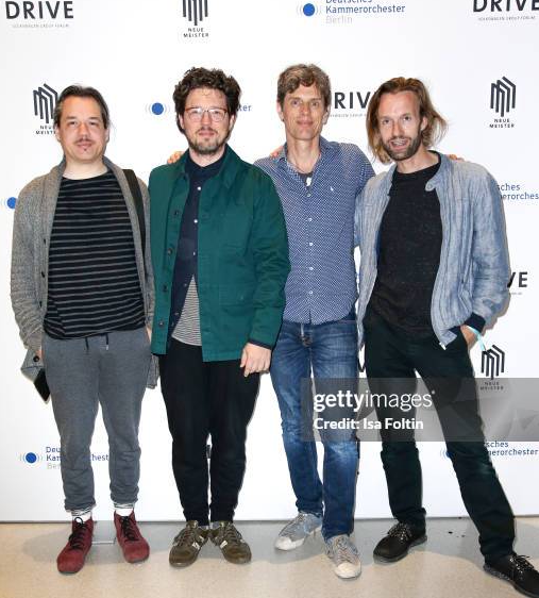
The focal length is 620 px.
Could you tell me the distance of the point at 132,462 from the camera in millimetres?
2582

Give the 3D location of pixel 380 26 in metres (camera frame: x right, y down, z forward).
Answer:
(0.49, -1.22, 2.76)

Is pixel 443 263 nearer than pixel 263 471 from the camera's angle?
Yes

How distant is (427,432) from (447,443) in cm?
56

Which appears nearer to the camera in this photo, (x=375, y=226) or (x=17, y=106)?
(x=375, y=226)

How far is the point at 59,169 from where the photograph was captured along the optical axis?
2.39 m

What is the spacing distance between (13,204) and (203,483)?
1.54 metres

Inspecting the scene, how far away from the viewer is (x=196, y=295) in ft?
7.69

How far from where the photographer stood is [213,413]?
2.46 meters

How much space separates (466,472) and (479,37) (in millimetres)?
1882

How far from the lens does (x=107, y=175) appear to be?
2423mm

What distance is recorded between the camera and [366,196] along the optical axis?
8.09 ft

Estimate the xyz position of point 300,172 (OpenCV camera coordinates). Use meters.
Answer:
(0.12, -0.50, 2.47)

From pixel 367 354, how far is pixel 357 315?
0.17 m

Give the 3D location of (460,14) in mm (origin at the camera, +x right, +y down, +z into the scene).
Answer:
(849, -1262, 2740)

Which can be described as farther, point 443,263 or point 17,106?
point 17,106

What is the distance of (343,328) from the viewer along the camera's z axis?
2435 millimetres

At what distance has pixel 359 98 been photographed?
2.82 meters

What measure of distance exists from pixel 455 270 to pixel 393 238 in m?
0.26

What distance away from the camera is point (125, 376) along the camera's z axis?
2443mm

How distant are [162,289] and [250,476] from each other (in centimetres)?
115
